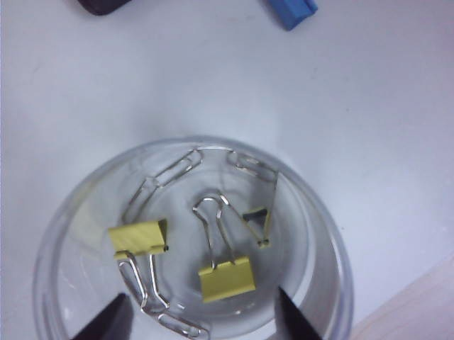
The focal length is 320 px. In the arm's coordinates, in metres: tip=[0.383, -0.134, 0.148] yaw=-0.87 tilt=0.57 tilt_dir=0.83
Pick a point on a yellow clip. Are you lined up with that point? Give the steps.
Yellow clip: pixel (144, 237)
Going straight down, the gripper lands at: (224, 253)
Gap right in the picture ≈ -0.037 m
Gap up in the picture ≈ 0.009 m
Picture right, in the arm's axes = (cos(yaw), sin(yaw)) = (cos(-0.87), sin(-0.87)) = (0.645, -0.764)
Picture up, in the arm's axes = (-sin(yaw), cos(yaw)) = (0.764, 0.645)
Move = gap right × picture right + gap up × picture up = -0.037 × (0.645, -0.764) + 0.009 × (0.764, 0.645) = (-0.017, 0.034) m
Target = tip + move = (0.383, -0.134) + (-0.017, 0.034) = (0.366, -0.100) m
Distance to move = √((-0.017)² + 0.034²) = 0.038 m
Lined up (within 0.02 m)? 0.038 ≥ 0.02, so no
